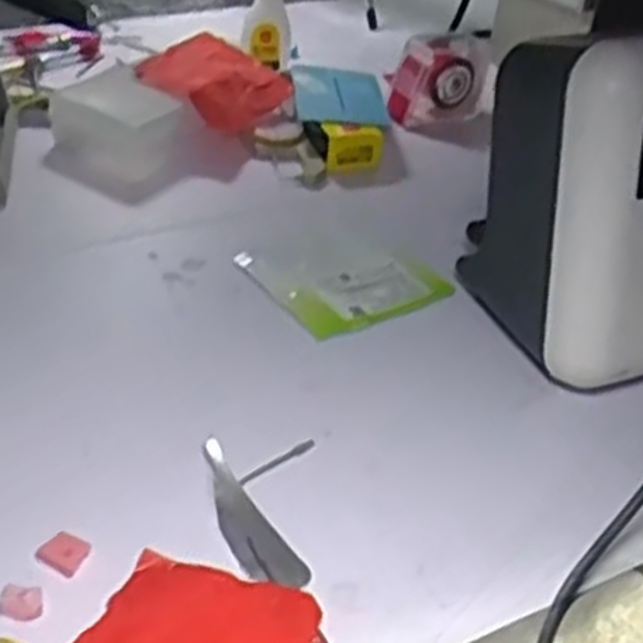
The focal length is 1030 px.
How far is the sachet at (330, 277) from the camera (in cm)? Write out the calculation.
Edge pixels: (233, 257), (454, 291)
True size ≈ 11.8 cm
Size in the image = √((454 − 233)² + (291 − 257)²) = 224 px
Depth = focal length × true size ÷ size in the image = 1030 × 11.8 ÷ 224 = 54.3 cm
